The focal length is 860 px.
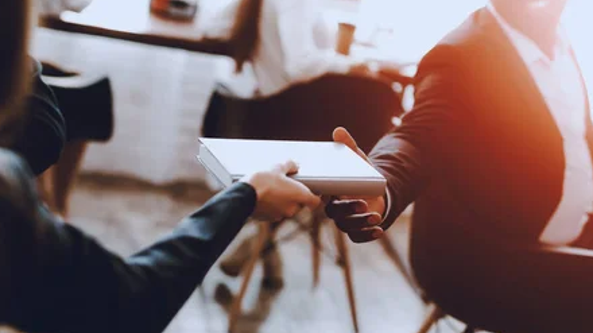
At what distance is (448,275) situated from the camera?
172 cm

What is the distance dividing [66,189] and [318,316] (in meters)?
0.93

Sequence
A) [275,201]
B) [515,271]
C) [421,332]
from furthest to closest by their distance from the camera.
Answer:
1. [421,332]
2. [515,271]
3. [275,201]

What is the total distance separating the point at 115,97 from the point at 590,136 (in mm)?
2175

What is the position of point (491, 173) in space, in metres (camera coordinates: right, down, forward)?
(0.39, 0.01, 1.72)

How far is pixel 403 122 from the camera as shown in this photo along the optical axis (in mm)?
1668

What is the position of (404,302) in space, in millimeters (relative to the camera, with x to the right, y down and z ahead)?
(373, 468, 2950)

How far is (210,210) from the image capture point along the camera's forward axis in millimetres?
1047

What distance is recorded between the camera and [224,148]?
1.27m

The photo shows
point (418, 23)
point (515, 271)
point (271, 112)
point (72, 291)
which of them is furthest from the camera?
point (418, 23)

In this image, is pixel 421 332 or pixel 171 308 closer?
pixel 171 308

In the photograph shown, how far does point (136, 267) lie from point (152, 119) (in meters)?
2.72

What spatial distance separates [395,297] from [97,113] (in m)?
1.19

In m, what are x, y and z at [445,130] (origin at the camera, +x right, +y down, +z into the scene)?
(0.29, -0.07, 1.65)

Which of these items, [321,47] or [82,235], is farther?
[321,47]

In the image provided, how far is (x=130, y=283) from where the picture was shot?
920 millimetres

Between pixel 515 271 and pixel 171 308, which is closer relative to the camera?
pixel 171 308

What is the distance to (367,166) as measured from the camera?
1314mm

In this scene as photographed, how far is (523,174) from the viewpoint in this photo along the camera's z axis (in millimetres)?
1746

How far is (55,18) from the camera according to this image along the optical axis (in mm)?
2655

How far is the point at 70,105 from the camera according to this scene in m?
2.50

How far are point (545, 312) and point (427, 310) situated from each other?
1256 millimetres

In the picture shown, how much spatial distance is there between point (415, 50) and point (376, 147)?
2.14 m
